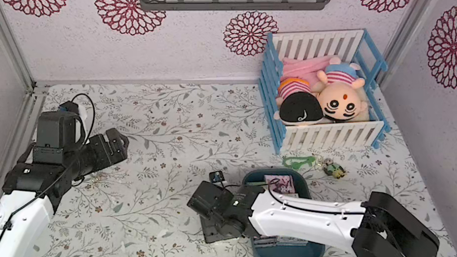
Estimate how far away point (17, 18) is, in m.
1.089
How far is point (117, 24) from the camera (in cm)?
112.1
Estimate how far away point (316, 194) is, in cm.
98.1
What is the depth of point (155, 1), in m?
1.059
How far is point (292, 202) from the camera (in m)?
0.574
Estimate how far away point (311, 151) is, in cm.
107.1
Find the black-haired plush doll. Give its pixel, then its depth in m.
(302, 105), 1.004 m
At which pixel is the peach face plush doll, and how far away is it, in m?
(339, 87), 1.042 m
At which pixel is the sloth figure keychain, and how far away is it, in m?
(335, 170), 1.009 m
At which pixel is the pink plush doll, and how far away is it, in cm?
(301, 73), 113.9 cm
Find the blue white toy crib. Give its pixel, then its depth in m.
(357, 46), 1.123 m
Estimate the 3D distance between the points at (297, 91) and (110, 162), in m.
0.590
